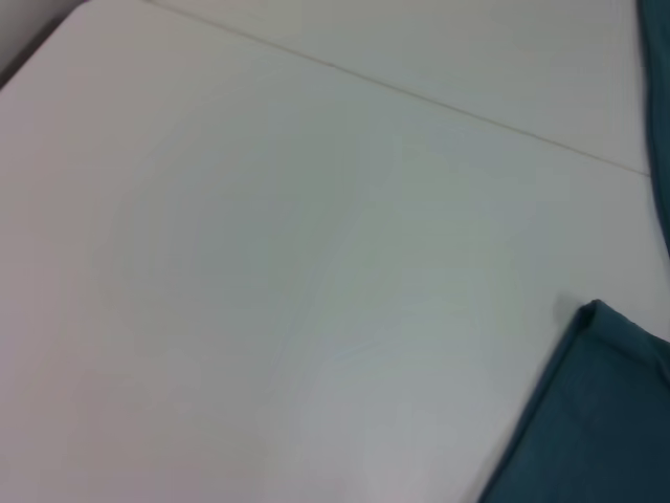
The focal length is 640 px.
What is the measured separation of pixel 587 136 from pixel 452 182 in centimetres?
10.8

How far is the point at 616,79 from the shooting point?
1.401ft

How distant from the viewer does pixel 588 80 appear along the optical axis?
419 millimetres

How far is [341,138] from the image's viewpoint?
1.092 ft

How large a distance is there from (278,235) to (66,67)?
138 mm

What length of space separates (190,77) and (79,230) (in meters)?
0.112

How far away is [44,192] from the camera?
27.0 cm

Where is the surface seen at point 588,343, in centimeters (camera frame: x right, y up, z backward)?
(11.7, -3.9, -28.8)

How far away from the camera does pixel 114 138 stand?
29.6cm

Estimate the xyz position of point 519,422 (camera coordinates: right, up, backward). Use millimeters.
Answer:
(78, -68, -260)

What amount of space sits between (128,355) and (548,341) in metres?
0.180

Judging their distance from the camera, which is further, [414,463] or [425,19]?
[425,19]

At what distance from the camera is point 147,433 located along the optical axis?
0.222 metres

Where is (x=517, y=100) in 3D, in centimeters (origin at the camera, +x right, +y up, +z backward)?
(11.5, 9.4, -38.9)

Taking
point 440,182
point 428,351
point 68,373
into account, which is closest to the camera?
point 68,373

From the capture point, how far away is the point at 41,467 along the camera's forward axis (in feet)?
0.684

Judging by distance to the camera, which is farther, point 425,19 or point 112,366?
point 425,19

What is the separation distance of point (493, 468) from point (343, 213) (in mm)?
129

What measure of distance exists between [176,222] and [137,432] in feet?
0.306

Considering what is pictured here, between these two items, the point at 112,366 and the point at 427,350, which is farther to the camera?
the point at 427,350

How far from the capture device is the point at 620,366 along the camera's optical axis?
283 mm

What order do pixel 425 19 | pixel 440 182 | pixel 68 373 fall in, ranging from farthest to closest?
pixel 425 19
pixel 440 182
pixel 68 373

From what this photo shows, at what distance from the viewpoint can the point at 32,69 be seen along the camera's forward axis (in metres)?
0.309
